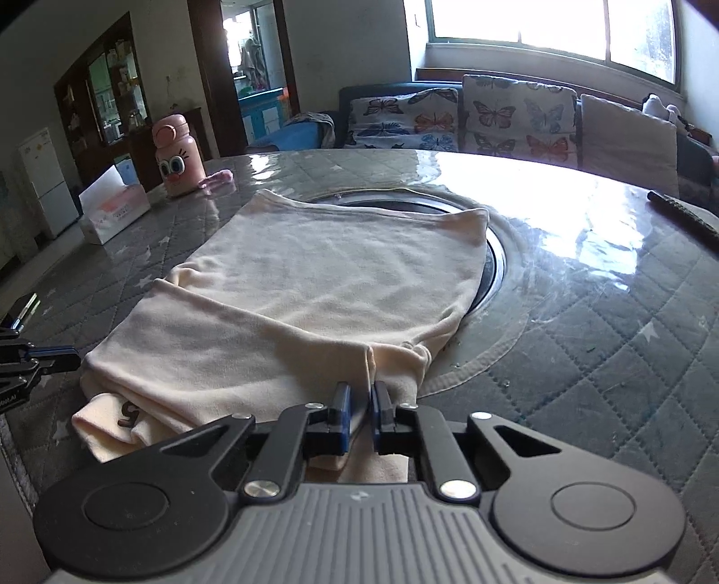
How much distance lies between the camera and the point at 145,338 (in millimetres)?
210

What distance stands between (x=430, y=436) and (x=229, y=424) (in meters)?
0.05

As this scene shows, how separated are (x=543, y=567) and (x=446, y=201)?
1.227 feet

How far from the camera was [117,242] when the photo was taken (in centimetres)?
41.6

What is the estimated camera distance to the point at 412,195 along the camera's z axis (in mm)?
383

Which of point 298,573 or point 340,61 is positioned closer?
point 298,573

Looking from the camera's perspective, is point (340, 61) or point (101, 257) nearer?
point (101, 257)

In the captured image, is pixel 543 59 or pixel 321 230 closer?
pixel 321 230

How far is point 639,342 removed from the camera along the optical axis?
179 millimetres

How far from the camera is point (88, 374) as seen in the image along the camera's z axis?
19.1 cm

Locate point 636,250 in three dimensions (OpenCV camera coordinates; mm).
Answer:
(296, -65, 261)

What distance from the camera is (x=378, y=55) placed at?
1.52 meters

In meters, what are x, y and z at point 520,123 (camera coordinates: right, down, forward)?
(0.778, -0.910, 1.292)

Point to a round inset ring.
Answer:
(494, 265)

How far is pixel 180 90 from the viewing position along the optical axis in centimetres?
201.2

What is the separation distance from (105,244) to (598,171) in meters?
1.87

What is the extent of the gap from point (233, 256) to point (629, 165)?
1772 millimetres

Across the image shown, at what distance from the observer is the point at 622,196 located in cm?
36.4
